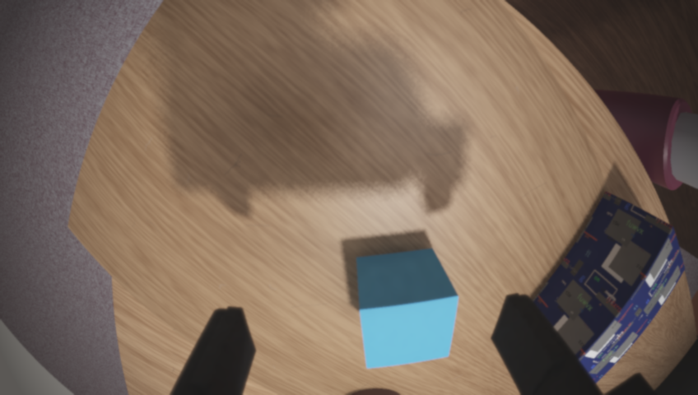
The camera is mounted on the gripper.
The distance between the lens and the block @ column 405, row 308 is 12.1cm.
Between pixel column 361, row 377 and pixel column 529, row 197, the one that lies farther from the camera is pixel column 361, row 377.
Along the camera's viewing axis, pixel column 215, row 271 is 17.0cm out.
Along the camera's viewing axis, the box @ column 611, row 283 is 12.0cm out.
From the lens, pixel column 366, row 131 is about 14.1cm away.
